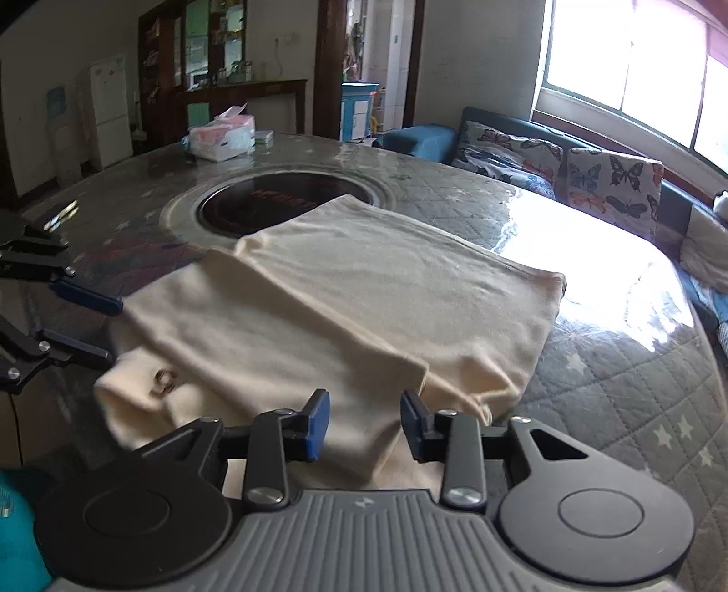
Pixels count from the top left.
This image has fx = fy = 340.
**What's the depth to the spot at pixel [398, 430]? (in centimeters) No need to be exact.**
The distance between the lens and the spot at pixel [398, 430] is 17 centimeters.

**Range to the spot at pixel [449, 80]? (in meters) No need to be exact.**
The spot at pixel [449, 80] is at a depth of 1.75 meters.

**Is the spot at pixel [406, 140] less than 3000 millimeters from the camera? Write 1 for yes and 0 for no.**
1

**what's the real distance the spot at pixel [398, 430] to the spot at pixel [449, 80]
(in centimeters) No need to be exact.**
A straight line from the spot at pixel [398, 430] to the spot at pixel [449, 80] would be 228 centimeters long.

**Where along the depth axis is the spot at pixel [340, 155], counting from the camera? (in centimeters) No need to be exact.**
The distance between the lens and the spot at pixel [340, 155] is 61 centimeters.

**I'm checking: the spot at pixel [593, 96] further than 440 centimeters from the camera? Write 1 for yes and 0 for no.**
0

